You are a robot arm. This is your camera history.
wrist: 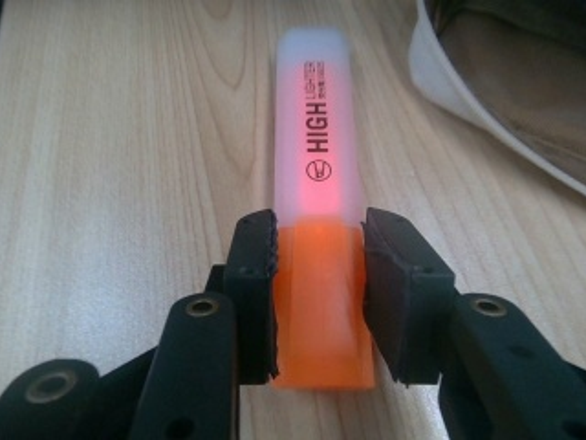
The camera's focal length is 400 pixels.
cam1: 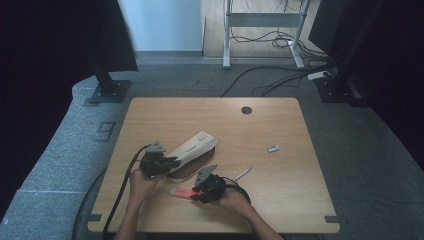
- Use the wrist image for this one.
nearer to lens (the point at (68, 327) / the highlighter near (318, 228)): highlighter near (318, 228)
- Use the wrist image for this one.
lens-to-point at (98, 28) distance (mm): 167
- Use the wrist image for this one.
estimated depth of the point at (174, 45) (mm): 159
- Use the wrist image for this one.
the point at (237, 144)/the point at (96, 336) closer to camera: point at (96, 336)
